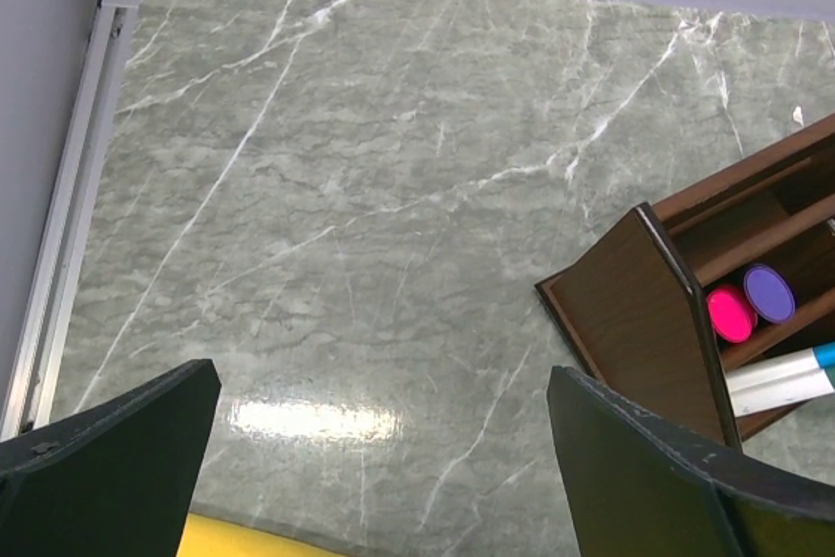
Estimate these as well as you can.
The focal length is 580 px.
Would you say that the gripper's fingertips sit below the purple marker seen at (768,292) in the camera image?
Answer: Yes.
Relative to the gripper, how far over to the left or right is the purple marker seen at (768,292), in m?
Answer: About 0.162 m to the right.
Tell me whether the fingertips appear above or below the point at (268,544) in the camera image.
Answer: The fingertips appear above the point at (268,544) in the camera image.
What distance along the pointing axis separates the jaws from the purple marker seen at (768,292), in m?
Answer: 0.084 m from the fingertips.
